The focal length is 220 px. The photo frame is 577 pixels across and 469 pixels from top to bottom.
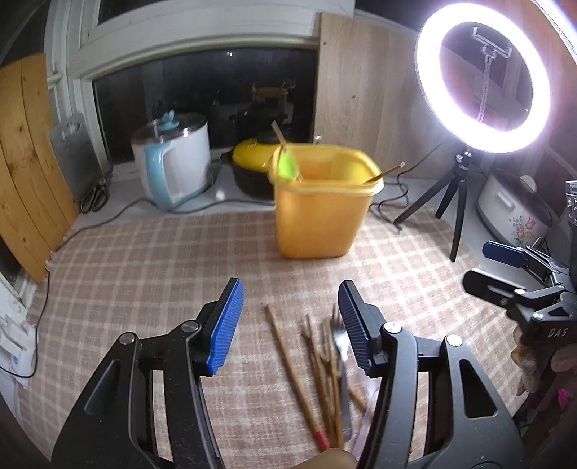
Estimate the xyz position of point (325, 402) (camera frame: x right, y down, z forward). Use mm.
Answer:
(40, 190, 185)

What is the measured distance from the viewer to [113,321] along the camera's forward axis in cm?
22.1

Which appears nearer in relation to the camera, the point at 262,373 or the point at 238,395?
the point at 238,395

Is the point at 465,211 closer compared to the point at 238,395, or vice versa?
the point at 238,395

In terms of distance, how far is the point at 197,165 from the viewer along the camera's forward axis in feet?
1.323

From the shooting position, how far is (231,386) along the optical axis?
19.4 cm

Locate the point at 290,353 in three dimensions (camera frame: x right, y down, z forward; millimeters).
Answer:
(1, 147, 231)

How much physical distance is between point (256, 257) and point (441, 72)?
415 mm

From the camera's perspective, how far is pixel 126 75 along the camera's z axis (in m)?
0.353

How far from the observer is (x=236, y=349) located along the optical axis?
0.229m

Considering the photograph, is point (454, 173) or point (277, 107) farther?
point (277, 107)

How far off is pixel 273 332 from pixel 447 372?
0.763 feet

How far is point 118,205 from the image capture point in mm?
409

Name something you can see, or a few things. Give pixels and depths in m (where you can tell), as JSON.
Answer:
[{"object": "chopsticks", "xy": [294, 376], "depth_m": 0.207}, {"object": "green utensil", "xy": [287, 167]}, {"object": "ring light", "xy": [483, 78]}, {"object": "yellow-lidded pot", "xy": [252, 162], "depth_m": 0.389}]

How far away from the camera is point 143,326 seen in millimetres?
228

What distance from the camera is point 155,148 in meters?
0.315

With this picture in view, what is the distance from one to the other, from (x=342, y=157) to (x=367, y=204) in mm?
98

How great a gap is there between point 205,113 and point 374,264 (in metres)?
0.531
